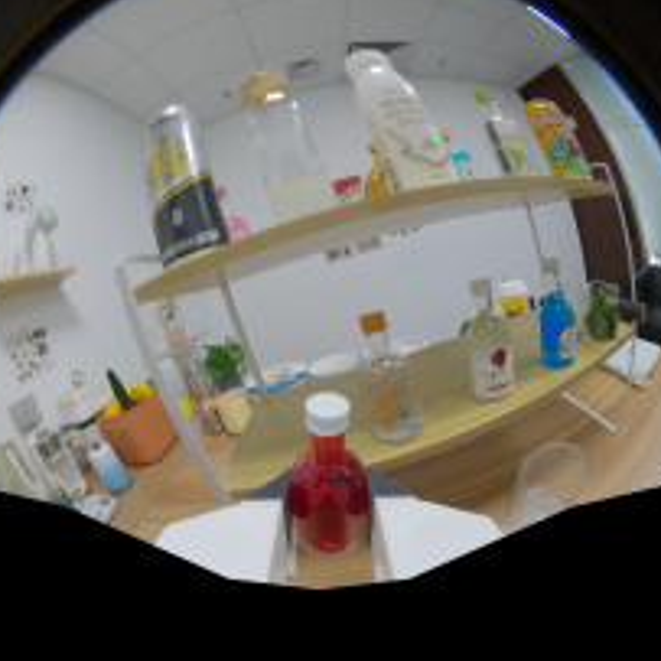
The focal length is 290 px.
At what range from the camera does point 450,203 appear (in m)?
0.17

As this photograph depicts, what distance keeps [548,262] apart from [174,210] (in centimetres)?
30.0

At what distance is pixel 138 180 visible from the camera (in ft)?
4.14

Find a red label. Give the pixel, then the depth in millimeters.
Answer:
(496,356), 188 millimeters

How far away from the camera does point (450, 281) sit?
2.00 meters

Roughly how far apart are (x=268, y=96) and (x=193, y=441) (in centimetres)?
26.6

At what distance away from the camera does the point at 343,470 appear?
9.8 cm

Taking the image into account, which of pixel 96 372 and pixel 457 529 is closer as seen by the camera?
pixel 457 529

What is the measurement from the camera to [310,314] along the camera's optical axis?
80.32 inches

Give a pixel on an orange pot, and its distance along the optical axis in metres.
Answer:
(138, 428), 0.521 metres

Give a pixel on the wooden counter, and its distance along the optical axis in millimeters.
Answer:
[200, 486], 437 millimeters

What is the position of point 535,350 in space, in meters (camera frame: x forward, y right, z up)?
(0.251, 0.225, -0.020)

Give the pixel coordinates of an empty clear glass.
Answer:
(548, 480)

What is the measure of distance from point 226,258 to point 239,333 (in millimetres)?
223

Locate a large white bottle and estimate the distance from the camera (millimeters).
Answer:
[398,118], 152 millimeters

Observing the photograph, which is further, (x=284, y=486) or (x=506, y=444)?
(x=506, y=444)

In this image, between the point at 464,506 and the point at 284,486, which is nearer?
the point at 284,486

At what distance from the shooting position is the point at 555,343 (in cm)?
19.5

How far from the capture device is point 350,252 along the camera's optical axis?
195.1 centimetres

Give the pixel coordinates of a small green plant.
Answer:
[223, 363]

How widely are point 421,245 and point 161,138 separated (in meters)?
2.02

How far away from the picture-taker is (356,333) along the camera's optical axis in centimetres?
207.5

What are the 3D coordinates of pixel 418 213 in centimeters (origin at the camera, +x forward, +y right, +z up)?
(18.6, 6.4, 8.5)
